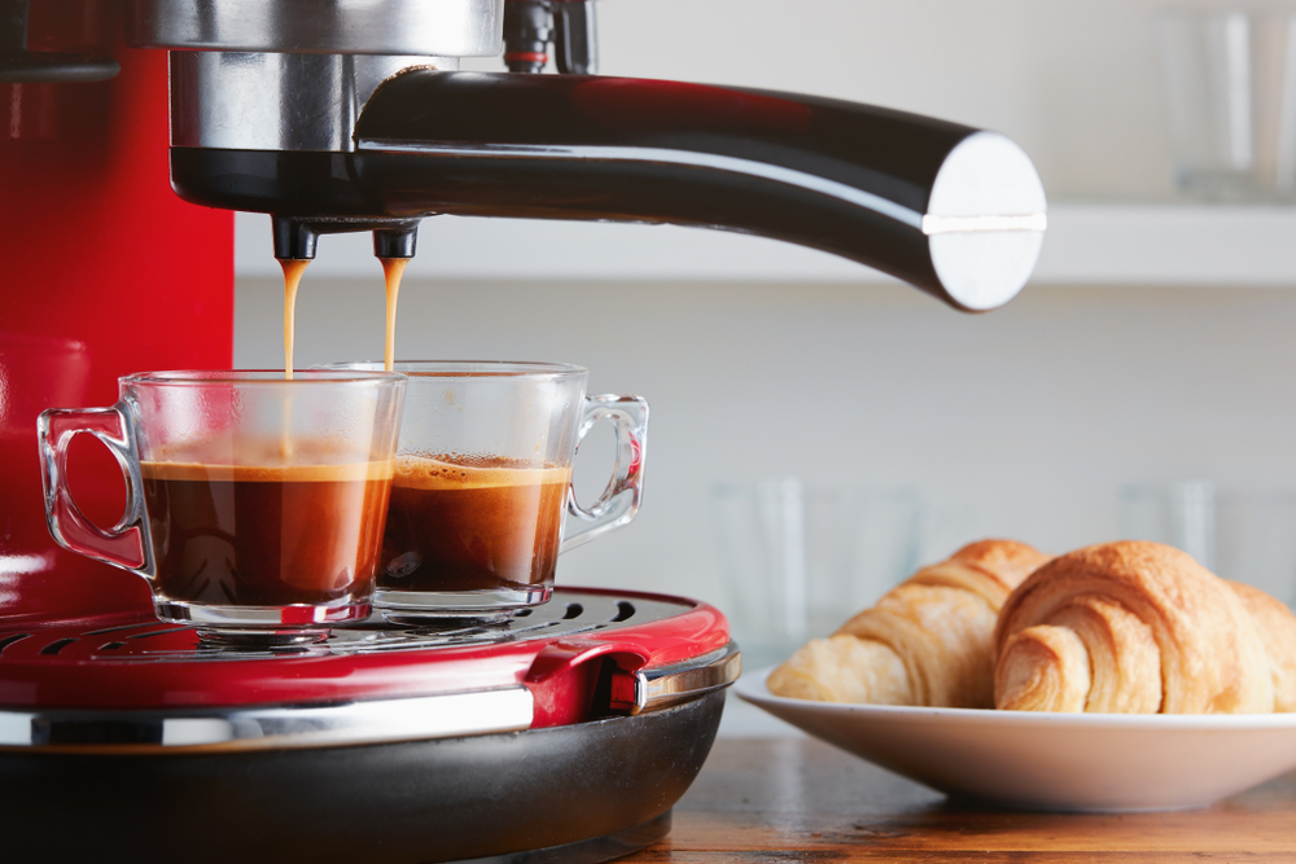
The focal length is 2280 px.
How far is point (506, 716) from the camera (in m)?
0.498
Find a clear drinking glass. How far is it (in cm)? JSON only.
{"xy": [241, 495], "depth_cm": 50.5}
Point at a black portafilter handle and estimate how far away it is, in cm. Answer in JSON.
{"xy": [657, 175], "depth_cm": 47.2}
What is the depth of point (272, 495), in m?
0.506
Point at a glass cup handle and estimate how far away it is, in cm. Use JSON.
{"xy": [62, 501], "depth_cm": 52.3}
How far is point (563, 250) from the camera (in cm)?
81.9
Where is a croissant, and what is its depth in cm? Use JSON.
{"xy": [916, 636], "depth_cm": 65.7}
